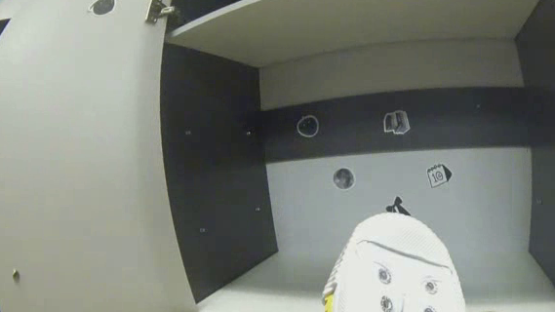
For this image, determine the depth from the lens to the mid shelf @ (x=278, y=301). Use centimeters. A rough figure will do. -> around 37 cm
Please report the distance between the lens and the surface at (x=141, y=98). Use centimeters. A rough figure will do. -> around 37 cm
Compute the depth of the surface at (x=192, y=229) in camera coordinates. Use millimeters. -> around 420 mm
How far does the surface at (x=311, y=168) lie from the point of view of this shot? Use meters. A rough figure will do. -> around 0.59 m
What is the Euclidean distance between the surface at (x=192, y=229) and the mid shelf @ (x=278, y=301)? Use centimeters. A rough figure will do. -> around 17 cm
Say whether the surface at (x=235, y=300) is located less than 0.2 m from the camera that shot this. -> no
